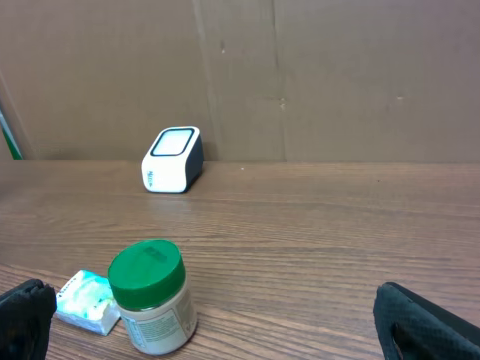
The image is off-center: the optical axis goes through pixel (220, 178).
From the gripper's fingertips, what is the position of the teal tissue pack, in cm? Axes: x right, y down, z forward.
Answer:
(-13.5, 9.1, 23.1)
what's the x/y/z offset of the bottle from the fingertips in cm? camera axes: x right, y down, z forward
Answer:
(-5.8, 4.7, 16.9)
